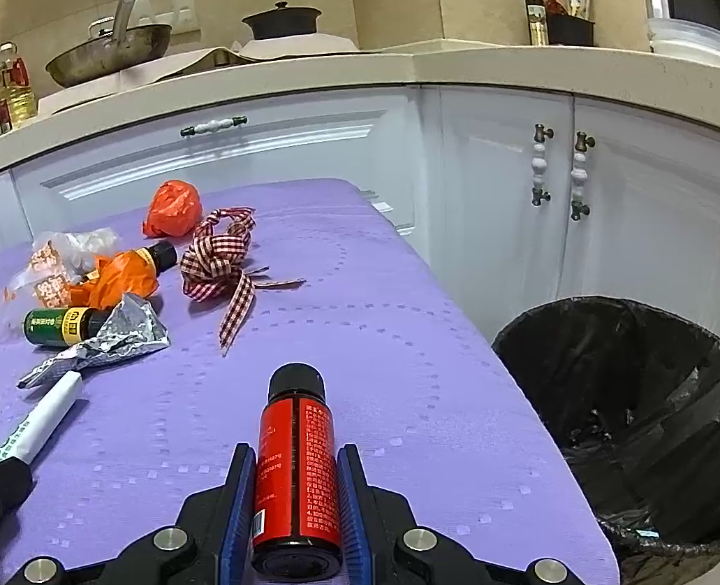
Q1. How much further from the camera does point column 190, row 66 appear to be than point column 195, row 393 (centimetres)?
A1. 50.8 centimeters

Q2. Let me know how far beyond point column 578, row 571 point column 420, row 286 sits along the viewing direction. Report lengths in centimetres.
A2. 15.2 centimeters

Q3. Need to know if point column 66, row 135 is further from the camera than point column 536, row 317. Answer yes or no.
A3. yes

Q4. If you measured straight from point column 190, row 66 to point column 578, row 571 with a ruler, what would you get (centimetres)?
A4. 85.6 centimeters

Q5. Give an estimate of the distance between point column 66, row 135 and point column 640, row 336. Report lengths in centimetres.
A5. 87.1 centimeters

Q6. Point column 640, row 336 is how far from the camera (centimetres)?
A6. 36.1 centimeters

